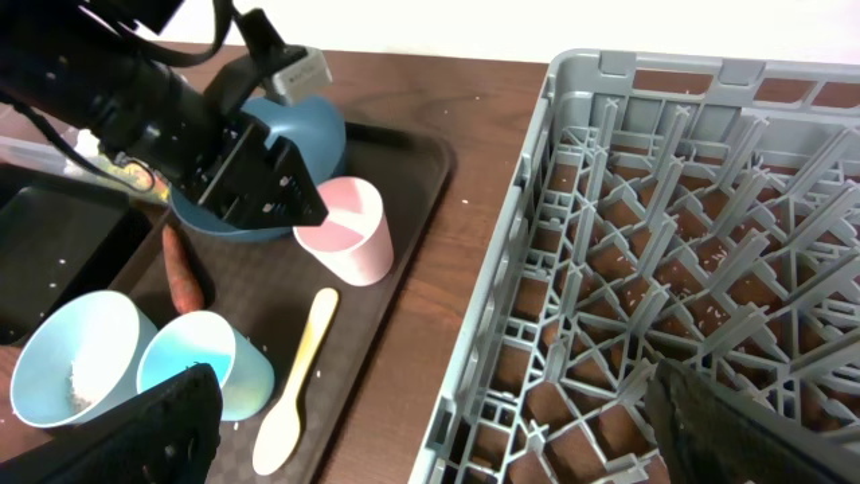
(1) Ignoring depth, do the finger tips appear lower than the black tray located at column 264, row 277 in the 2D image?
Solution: yes
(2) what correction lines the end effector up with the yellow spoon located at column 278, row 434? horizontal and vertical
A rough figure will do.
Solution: left by 12 cm, down by 22 cm
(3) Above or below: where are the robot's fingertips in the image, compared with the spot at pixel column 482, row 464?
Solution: above
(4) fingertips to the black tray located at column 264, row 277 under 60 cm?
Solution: yes
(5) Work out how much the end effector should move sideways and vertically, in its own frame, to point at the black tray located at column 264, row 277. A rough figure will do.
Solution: left by 17 cm, down by 15 cm
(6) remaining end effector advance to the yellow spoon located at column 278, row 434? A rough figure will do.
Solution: 18 cm
